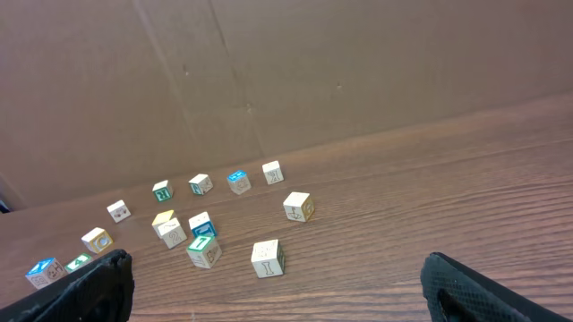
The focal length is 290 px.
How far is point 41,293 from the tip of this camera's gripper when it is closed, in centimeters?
6.2

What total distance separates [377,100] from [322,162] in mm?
169

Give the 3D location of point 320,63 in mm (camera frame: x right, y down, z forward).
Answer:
(71, -188, 562)

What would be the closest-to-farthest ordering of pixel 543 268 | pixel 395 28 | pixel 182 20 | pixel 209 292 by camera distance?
1. pixel 543 268
2. pixel 209 292
3. pixel 395 28
4. pixel 182 20

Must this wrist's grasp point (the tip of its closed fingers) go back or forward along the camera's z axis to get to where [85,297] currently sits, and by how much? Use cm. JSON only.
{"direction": "back", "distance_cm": 2.5}

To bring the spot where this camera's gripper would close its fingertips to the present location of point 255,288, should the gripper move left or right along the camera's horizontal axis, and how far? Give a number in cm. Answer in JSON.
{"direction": "left", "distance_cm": 3.2}

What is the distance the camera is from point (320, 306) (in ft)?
0.945

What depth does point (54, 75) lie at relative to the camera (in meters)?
0.648

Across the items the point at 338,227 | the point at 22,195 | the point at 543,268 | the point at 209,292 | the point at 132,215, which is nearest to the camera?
the point at 543,268

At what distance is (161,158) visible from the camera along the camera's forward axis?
2.329 feet

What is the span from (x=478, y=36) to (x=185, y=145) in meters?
0.630

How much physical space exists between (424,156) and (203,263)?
375 millimetres

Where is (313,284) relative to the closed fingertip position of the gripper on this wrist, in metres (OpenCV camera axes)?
(0.032, 0.100, 0.218)

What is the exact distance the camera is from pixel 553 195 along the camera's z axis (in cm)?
32.6

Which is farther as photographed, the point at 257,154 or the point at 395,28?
the point at 257,154

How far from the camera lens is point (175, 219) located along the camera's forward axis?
1.511ft

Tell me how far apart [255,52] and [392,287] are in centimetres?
46.9

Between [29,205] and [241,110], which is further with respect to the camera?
[29,205]

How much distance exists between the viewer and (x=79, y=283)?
0.071 metres

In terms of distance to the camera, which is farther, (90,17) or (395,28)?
(90,17)

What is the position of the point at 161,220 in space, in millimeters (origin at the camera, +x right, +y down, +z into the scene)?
(-200, 99, 472)

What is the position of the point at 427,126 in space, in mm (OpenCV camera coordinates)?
(282, -65, 568)

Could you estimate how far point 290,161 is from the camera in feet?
1.983

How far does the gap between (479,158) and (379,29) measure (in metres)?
0.280

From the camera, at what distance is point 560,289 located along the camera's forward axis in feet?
0.782

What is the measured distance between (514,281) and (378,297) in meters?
0.118

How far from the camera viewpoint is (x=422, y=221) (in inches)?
13.73
